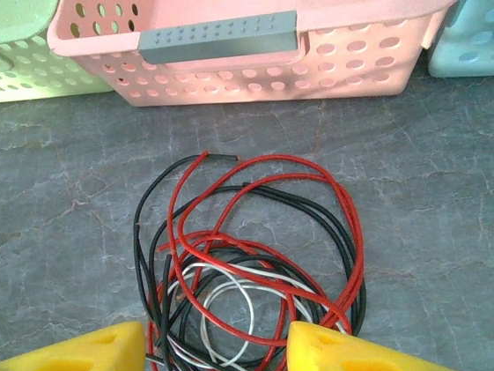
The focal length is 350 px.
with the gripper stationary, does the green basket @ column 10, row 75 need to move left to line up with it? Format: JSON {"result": false}
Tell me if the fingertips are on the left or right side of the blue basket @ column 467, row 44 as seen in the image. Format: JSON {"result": "left"}
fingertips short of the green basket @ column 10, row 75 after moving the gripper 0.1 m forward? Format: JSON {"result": true}
